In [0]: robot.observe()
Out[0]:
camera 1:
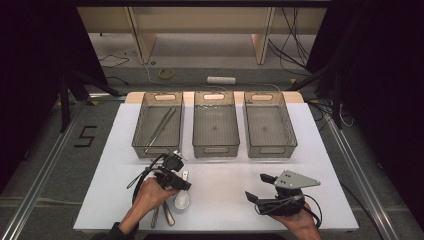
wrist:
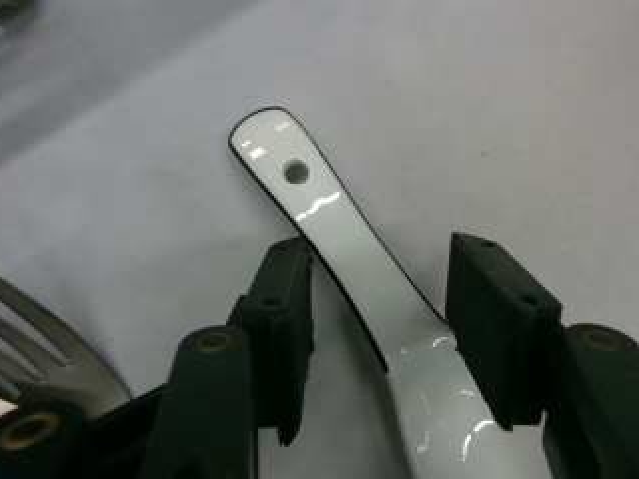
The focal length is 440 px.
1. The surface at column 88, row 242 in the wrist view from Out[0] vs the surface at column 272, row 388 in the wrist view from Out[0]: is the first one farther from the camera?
Yep
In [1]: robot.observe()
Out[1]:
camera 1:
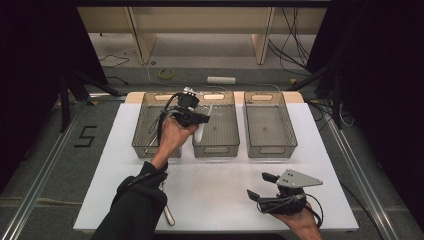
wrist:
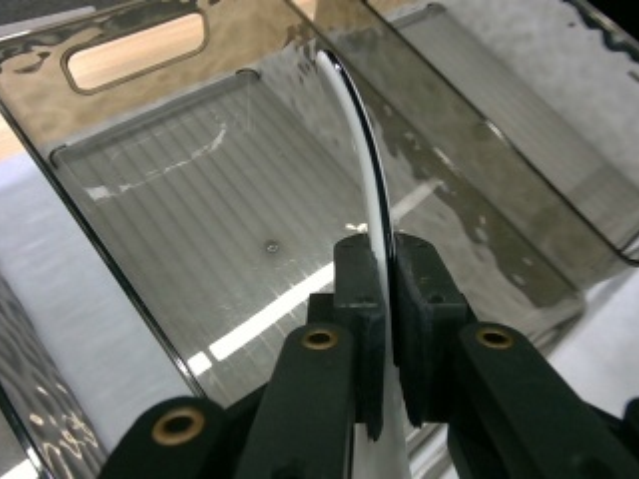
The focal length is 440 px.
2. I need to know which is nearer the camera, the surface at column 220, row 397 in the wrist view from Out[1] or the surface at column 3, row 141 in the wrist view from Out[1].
The surface at column 220, row 397 in the wrist view from Out[1]
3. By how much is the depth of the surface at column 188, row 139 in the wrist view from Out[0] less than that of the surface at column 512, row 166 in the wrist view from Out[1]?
4.5 in
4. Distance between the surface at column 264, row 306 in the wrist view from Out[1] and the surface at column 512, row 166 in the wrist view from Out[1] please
About 6.1 in
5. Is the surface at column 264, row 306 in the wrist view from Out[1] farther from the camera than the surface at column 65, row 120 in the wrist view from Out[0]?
Yep
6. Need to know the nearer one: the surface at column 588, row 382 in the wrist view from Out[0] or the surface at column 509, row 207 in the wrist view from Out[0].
The surface at column 588, row 382 in the wrist view from Out[0]
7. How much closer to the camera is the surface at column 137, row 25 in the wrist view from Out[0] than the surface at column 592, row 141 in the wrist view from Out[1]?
8.7 in
